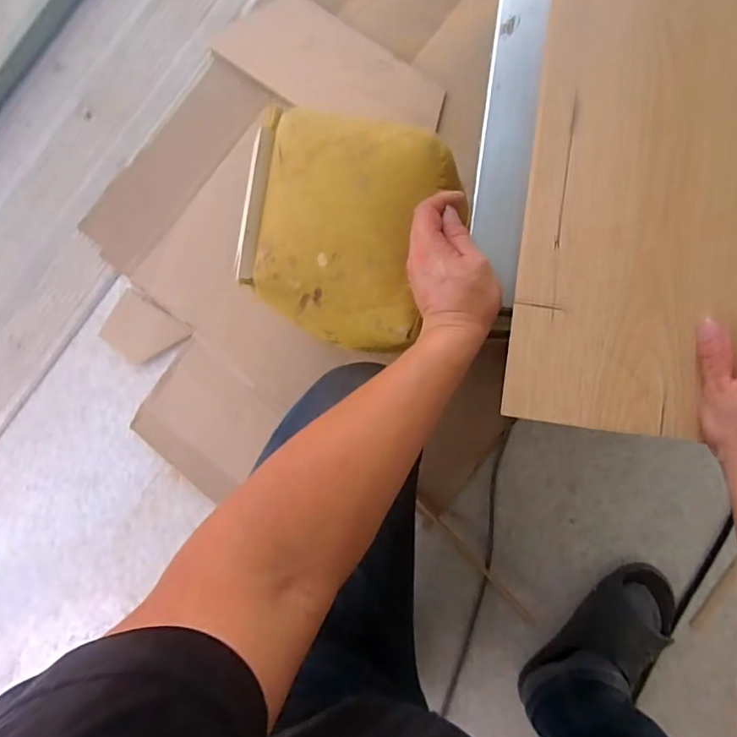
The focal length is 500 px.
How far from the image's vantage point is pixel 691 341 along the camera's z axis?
1.297 ft

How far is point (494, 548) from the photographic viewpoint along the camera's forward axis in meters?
0.738

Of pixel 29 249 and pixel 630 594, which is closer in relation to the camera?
pixel 630 594

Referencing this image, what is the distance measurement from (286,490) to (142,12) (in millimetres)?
861

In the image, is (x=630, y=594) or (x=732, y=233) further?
(x=630, y=594)

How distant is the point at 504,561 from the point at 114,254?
77.5 cm

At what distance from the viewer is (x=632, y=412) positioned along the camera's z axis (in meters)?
0.402

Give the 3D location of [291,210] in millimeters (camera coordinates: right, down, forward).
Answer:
(-76, -162, 519)

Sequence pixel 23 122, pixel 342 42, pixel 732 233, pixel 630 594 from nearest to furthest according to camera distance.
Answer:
pixel 732 233 < pixel 630 594 < pixel 342 42 < pixel 23 122

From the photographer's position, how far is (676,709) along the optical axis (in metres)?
0.686

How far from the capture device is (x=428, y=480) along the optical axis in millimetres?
749

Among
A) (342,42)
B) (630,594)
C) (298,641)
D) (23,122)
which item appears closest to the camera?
(298,641)

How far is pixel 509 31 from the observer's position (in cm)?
45.2

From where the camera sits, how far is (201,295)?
0.805 meters

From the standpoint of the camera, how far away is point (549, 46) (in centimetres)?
43.2

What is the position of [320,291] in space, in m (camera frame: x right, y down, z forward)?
(-0.047, -0.081, 0.529)

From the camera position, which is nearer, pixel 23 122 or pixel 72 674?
pixel 72 674

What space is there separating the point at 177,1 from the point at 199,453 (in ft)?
2.321

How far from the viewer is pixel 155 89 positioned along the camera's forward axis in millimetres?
809

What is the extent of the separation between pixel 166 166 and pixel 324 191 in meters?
0.435

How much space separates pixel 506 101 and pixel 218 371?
0.559 meters

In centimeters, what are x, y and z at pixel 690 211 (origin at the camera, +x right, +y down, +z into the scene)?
(27.9, -13.5, 40.0)

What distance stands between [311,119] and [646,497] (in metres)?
0.678
